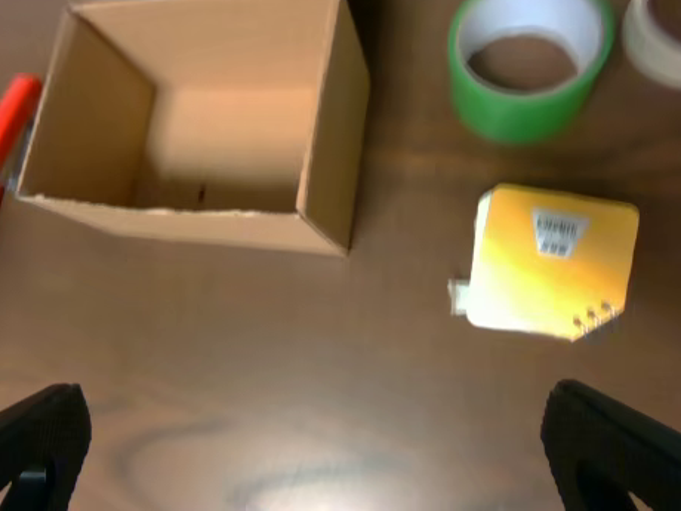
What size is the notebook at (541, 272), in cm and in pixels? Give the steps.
Actual size ≈ 8.3 cm
Edges: (531, 332), (555, 192)
Size in pixels = √((555 - 531)² + (332 - 192)²) = 142 px
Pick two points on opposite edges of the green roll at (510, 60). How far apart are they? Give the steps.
Actual size ≈ 8.3 cm
Edges: (449, 60), (604, 60)
Size in pixels = 604 - 449 = 155 px
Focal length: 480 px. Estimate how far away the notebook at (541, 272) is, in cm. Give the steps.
Distance = focal length × actual size / size in pixels = 480 × 8.3 / 142 = 28.1 cm
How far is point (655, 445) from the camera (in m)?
0.066
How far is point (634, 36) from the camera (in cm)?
29.7
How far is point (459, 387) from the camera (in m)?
0.291
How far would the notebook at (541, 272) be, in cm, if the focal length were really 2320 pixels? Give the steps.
Distance = focal length × actual size / size in pixels = 2320 × 8.3 / 142 = 135.6 cm
